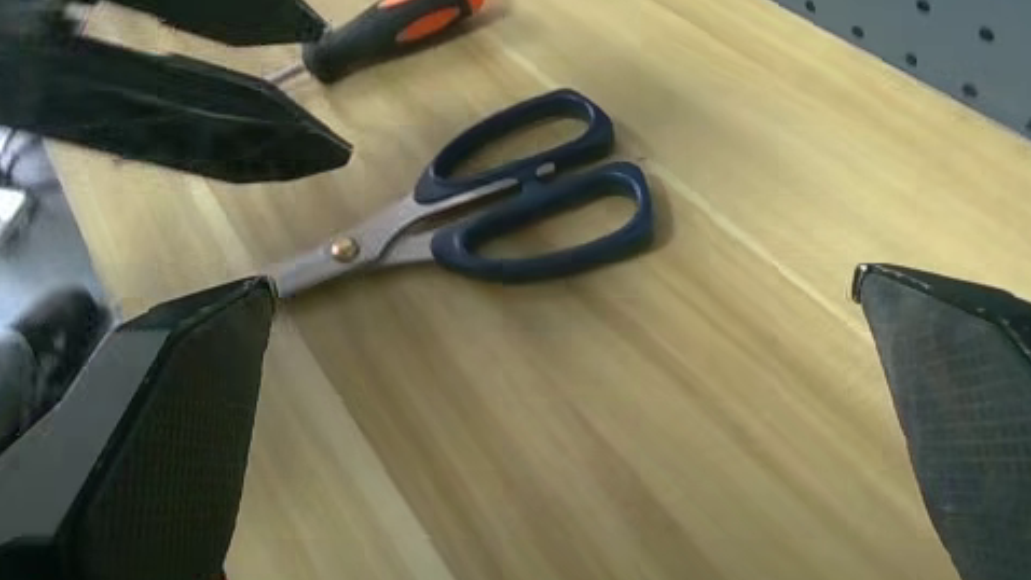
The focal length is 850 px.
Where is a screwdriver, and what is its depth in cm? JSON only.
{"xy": [432, 3], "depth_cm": 37.3}
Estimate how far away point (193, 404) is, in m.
0.08
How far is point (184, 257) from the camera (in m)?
0.33
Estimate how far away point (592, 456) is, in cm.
24.7
